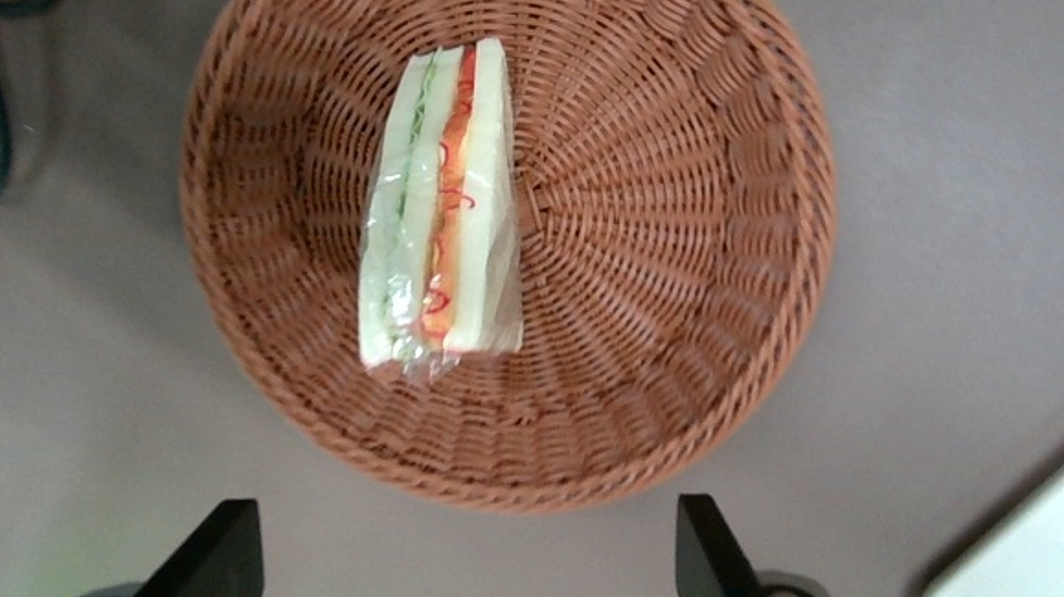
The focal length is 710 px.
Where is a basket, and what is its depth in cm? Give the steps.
Position in the image: (675, 171)
Opposite edges: (182, 187), (833, 187)
Apparent span = 833 - 182 = 651 px
Physical span ≈ 29.0 cm
Depth = focal length × physical span / apparent span = 710 × 29.0 / 651 = 31.6 cm
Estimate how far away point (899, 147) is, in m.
0.34
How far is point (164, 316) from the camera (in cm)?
40.6
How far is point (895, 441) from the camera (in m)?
0.39
